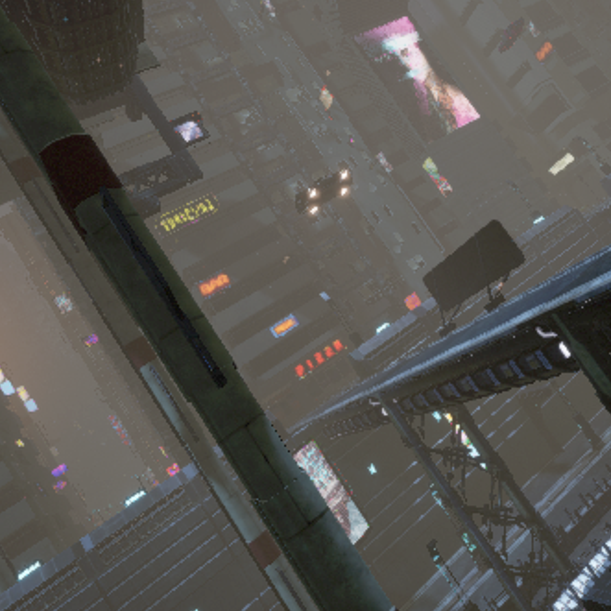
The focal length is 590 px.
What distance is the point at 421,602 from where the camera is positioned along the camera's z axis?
35.0m

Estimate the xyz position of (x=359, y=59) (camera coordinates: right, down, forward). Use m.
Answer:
(5.77, -26.12, 60.30)

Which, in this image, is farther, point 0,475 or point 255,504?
point 0,475

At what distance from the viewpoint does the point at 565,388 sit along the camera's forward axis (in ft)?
138

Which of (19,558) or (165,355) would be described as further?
(19,558)

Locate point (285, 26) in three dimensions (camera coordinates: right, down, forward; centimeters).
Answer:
(-204, -3044, 6277)

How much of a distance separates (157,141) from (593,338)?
4619cm

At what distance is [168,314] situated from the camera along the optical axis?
31.7 feet

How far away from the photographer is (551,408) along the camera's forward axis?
136 ft

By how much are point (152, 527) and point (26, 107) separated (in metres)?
30.0

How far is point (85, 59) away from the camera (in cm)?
2206

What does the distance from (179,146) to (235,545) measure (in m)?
22.1

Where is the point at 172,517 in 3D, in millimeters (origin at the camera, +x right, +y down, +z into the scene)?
(-7212, 11873, 36558)

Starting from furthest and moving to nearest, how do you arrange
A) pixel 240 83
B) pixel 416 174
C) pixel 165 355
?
1. pixel 416 174
2. pixel 240 83
3. pixel 165 355

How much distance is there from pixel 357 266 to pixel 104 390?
1739 inches

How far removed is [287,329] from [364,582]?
40.2 metres

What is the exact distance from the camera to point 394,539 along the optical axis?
37379mm

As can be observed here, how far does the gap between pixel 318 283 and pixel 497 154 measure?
974 inches

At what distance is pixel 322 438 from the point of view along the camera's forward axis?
38.0m

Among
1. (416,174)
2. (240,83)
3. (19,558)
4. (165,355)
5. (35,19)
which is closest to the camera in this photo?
(165,355)

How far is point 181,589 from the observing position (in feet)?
114

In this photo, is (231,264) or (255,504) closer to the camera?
(255,504)

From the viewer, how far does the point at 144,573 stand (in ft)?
113
